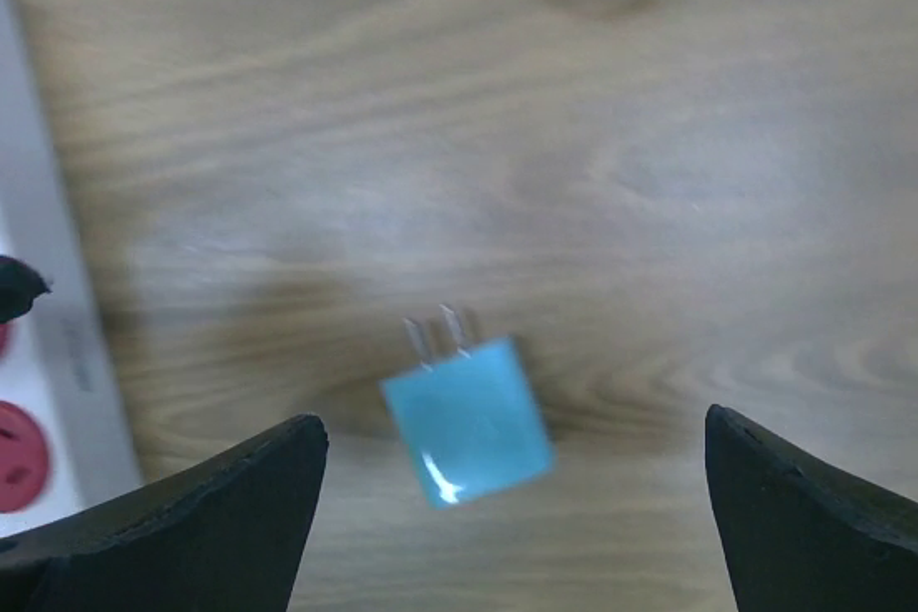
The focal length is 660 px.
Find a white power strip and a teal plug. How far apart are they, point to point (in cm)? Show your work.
White power strip: pixel (69, 458), depth ~ 20.6 cm
Teal plug: pixel (468, 416), depth ~ 19.7 cm
Gap across the image ~ 12.8 cm
Depth gap = 20.6 - 19.7 = 0.9 cm
Distance = sqrt(gap across the image**2 + depth gap**2) = sqrt(12.8**2 + 0.9**2) = 12.8 cm
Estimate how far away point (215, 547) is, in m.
0.099
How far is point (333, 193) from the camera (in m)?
0.219
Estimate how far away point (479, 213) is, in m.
0.217
